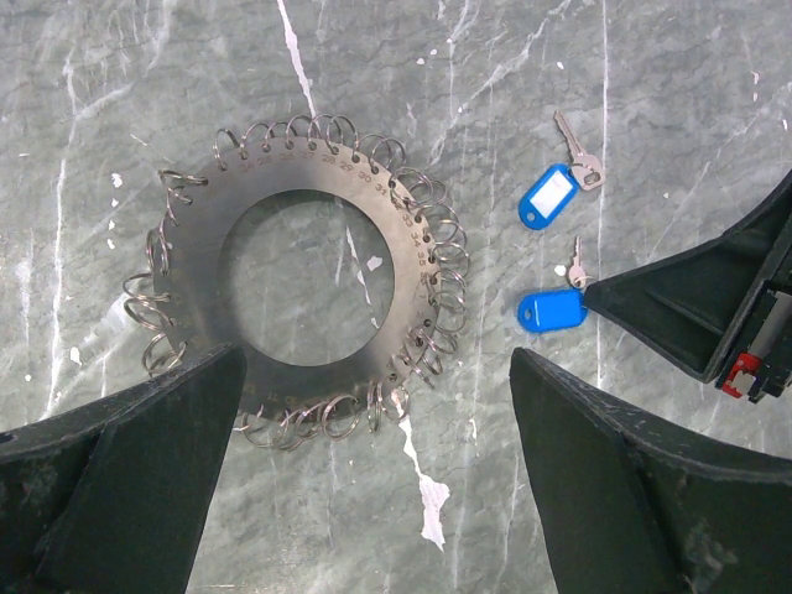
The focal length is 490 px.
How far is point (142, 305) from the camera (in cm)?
22.4
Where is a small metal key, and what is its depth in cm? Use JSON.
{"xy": [587, 170], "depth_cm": 29.3}
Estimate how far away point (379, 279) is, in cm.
25.5
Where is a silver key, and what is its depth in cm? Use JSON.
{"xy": [576, 275], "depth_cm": 28.7}
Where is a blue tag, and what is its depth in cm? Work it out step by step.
Pixel: (557, 186)
Endpoints: (533, 184), (561, 209)
Size in the image = √((561 - 533)² + (209 - 184)²) = 38 px
True size ≈ 2.2 cm
Distance from the camera = focal length × true size / size in the image = 490 × 2.2 / 38 = 28.4 cm
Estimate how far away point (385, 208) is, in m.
0.253
